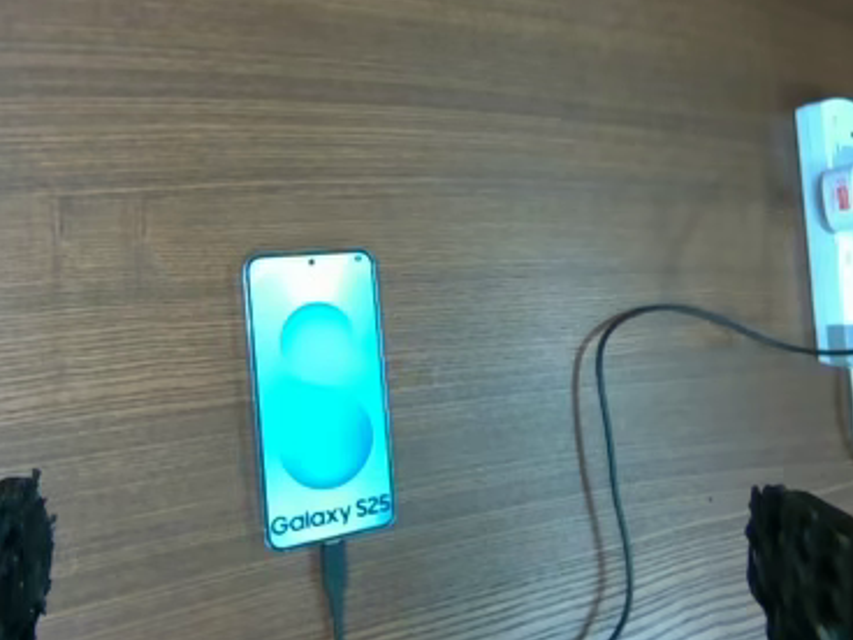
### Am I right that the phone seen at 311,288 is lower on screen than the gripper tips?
No.

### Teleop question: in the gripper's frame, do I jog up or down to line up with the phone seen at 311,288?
Down.

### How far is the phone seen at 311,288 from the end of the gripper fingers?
Approximately 0.296 m.

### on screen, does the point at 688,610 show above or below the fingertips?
Below.

